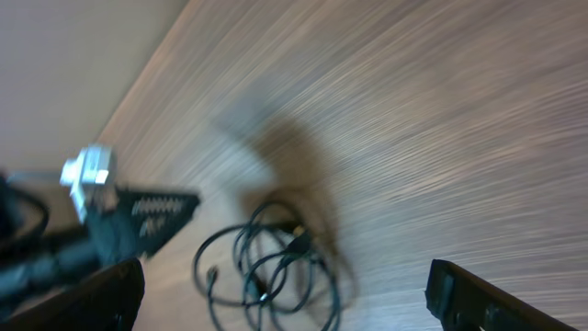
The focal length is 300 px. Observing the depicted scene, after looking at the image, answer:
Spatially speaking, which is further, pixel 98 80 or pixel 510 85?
pixel 98 80

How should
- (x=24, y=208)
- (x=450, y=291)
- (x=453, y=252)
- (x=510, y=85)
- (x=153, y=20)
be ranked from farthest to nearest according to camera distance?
(x=153, y=20) > (x=24, y=208) > (x=453, y=252) > (x=510, y=85) > (x=450, y=291)

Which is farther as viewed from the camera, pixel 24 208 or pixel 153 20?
pixel 153 20

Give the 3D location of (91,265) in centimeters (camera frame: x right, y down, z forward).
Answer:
(-18.7, 9.4, 27.7)

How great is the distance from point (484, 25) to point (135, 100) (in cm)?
56.5

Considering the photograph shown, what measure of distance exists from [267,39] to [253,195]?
199 millimetres

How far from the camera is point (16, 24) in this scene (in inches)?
15.03

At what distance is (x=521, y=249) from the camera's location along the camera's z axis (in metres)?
0.231

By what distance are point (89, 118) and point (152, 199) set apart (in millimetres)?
468

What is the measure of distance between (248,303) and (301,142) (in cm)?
24.3

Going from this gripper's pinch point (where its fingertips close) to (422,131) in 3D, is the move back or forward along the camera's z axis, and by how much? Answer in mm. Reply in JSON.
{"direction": "forward", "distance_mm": 172}

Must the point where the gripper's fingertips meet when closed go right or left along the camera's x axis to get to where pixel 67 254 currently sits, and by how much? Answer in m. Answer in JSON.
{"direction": "left", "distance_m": 0.203}

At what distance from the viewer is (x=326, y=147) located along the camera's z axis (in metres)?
0.328

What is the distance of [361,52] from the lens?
0.962ft

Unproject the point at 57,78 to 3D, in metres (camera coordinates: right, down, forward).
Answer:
(-0.388, -0.144, 0.490)

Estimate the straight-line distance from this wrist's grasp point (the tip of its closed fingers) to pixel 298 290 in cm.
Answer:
30.4

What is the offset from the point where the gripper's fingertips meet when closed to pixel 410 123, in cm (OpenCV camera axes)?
(10.9, -7.3, 17.7)

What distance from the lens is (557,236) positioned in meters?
0.217

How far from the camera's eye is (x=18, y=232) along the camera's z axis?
0.269 meters

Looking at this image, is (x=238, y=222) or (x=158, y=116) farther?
(x=158, y=116)

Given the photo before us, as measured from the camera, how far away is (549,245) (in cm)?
22.0

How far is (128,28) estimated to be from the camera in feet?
1.488

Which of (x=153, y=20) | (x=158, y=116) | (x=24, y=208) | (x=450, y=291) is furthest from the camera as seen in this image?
(x=158, y=116)

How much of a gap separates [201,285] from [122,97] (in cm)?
40.3

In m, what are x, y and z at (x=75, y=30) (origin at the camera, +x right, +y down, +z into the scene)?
(-0.308, -0.192, 0.421)

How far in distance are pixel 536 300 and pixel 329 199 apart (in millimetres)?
192

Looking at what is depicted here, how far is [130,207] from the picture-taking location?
0.871ft
